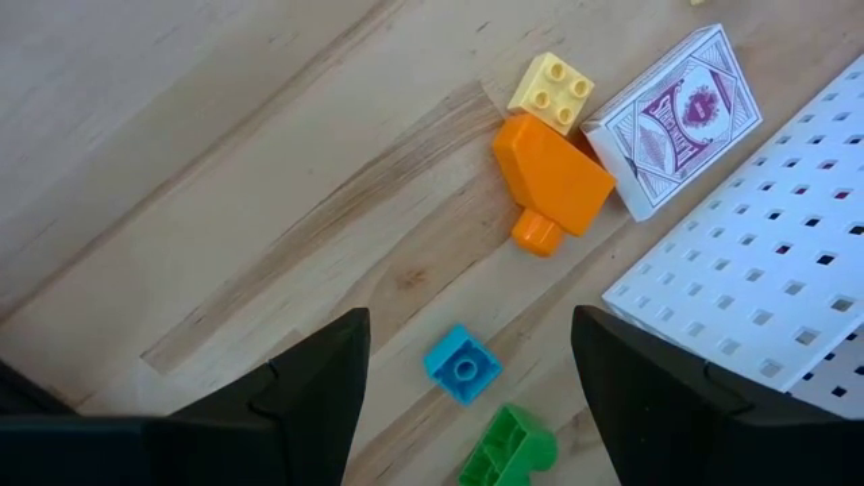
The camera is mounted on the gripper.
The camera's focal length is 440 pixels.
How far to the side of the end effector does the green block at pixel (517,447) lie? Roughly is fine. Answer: It's 4cm to the right.
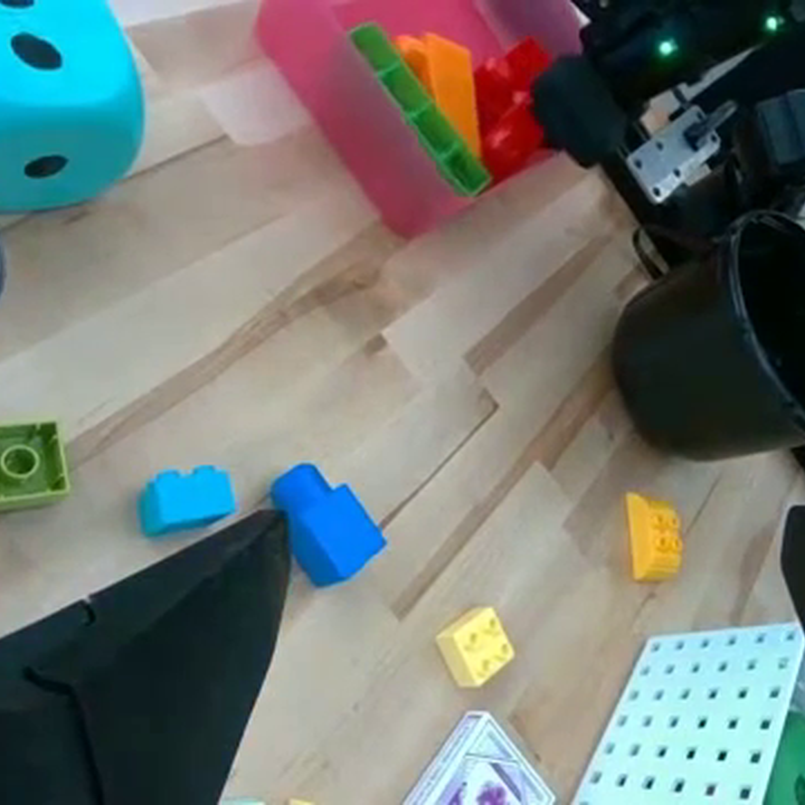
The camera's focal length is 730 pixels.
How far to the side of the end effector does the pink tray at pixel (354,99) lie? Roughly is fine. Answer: It's 9cm to the left.
